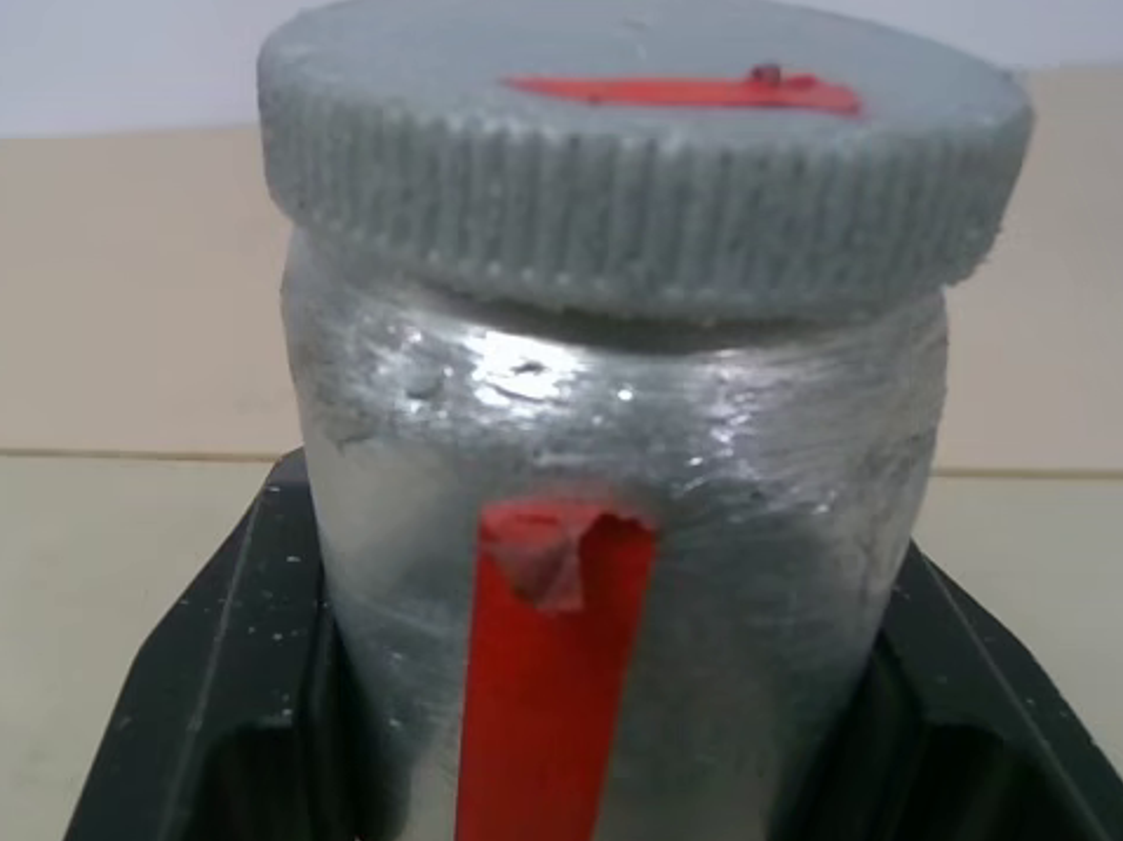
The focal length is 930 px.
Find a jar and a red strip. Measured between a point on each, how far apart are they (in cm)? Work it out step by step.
Jar: at (684, 355), depth ≈ 5.3 cm
Red strip: at (529, 799), depth ≈ 5.9 cm
Gap in the image plane ≈ 2.9 cm
Depth gap = 5.9 - 5.3 = 0.6 cm
Straight-line distance = √(gap in the image plane² + depth gap²) = √(2.9² + 0.6²) = 3.0 cm
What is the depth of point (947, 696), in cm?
6.1
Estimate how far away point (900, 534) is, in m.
0.060
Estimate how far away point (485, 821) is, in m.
0.060
